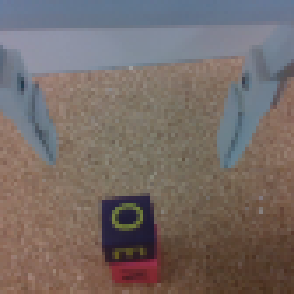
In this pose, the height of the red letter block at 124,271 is 3.6 cm.
